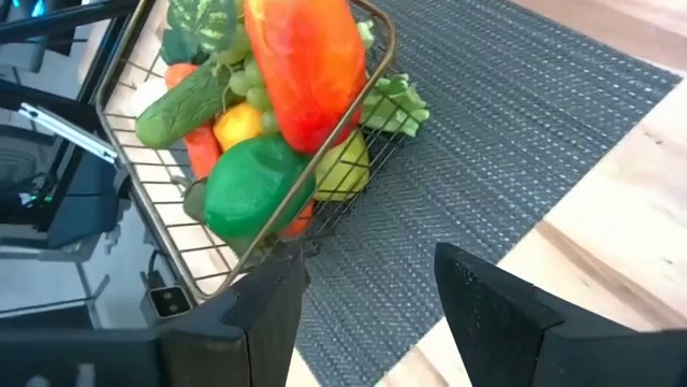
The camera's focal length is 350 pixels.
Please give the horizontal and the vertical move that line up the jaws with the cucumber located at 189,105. left 4.8 inches, up 1.1 inches
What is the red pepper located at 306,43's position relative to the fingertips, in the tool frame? left 1.1 inches, up 2.6 inches, forward 3.7 inches
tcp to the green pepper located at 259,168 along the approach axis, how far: approx. 4.9 inches
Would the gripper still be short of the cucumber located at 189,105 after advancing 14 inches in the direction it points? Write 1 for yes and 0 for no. 0
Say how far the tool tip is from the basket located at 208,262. approx. 14.8 inches
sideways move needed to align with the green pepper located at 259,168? left 2.5 inches
